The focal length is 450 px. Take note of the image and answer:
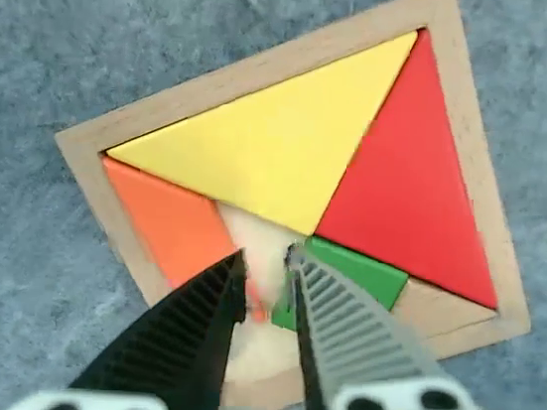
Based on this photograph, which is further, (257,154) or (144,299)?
(144,299)

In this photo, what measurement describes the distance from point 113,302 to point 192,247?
1.61 inches

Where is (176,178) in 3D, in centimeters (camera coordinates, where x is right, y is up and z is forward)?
(-2.9, 0.8, 13.4)

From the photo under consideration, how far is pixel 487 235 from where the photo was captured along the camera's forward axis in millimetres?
141

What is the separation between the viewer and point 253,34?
129 millimetres

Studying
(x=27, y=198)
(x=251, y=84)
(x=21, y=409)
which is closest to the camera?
(x=21, y=409)

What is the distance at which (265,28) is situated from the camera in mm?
129

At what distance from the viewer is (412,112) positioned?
127 mm

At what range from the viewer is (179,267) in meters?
0.144

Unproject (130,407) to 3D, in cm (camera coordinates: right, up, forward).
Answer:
(-2.3, -3.3, 7.3)

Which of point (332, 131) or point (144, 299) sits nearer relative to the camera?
point (332, 131)

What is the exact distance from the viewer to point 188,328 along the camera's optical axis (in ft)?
0.324

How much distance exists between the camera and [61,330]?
0.534 ft

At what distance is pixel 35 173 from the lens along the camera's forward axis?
14.3cm

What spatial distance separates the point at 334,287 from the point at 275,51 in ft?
0.214

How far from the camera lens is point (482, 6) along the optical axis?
126 millimetres

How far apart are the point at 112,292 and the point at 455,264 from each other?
0.379ft

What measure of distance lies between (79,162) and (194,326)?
0.216ft

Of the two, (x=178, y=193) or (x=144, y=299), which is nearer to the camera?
(x=178, y=193)

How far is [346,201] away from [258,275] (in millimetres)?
40

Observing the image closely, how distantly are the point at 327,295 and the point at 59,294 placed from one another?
0.332 feet

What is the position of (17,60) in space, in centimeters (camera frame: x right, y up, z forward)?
(-7.6, 4.3, 13.2)

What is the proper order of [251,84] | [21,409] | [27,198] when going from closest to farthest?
[21,409] < [251,84] < [27,198]
